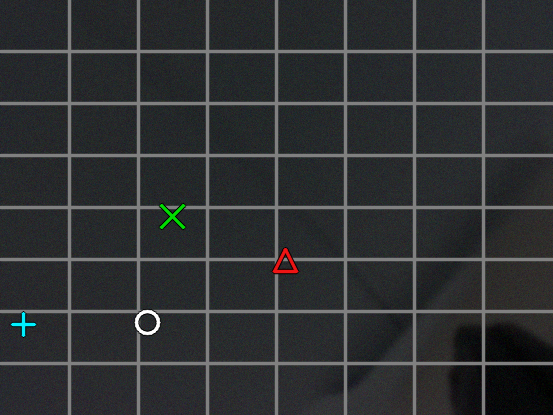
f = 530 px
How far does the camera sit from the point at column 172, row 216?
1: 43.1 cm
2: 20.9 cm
1
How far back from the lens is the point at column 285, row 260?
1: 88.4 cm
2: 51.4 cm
2
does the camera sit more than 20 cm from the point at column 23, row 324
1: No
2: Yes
2
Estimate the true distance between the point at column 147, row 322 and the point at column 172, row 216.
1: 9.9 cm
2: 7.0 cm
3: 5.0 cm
1
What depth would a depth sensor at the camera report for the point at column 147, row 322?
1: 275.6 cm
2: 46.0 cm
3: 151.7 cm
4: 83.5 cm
2
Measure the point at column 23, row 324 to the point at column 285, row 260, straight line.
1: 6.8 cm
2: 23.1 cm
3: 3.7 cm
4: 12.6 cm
2
